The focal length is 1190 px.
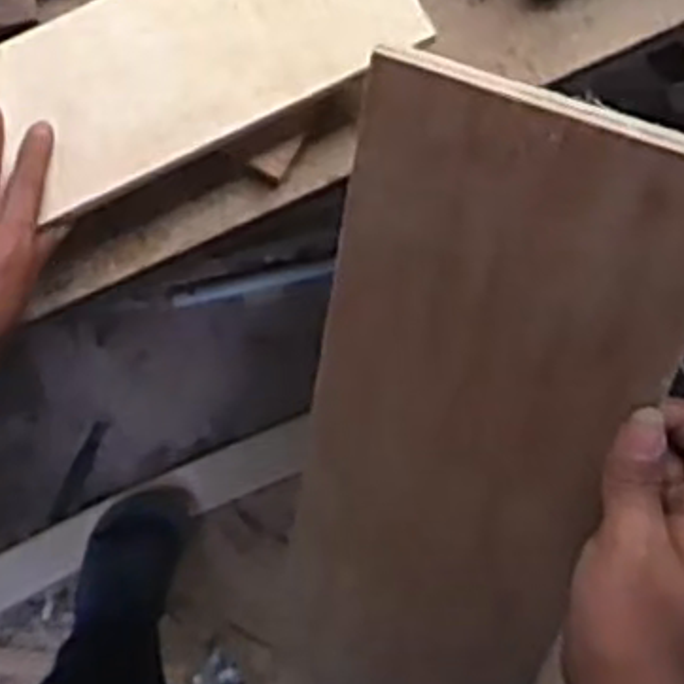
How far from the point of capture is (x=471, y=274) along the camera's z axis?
515mm

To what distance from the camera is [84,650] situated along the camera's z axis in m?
1.437

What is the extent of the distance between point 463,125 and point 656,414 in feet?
0.479

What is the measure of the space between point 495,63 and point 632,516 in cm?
36.4

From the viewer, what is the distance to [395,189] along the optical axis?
50.1 cm

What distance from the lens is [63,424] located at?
1.475m

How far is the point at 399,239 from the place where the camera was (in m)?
0.517

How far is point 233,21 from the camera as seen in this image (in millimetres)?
699

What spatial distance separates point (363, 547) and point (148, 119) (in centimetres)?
26.7

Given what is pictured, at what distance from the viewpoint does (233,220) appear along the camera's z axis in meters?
0.750

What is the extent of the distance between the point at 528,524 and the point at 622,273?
169 millimetres

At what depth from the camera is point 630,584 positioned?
505 mm

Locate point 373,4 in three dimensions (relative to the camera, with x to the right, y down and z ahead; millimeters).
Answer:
(19, -200, 697)

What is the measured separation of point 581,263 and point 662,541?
0.387ft

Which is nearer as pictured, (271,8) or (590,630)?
(590,630)

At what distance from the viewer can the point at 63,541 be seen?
148.9 centimetres

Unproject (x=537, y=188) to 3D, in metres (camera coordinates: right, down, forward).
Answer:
(0.075, -0.060, 0.470)

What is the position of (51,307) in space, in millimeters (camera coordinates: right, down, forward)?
(-183, -22, 744)

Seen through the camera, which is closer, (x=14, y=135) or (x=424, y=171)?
(x=424, y=171)

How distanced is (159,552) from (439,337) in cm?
101.6
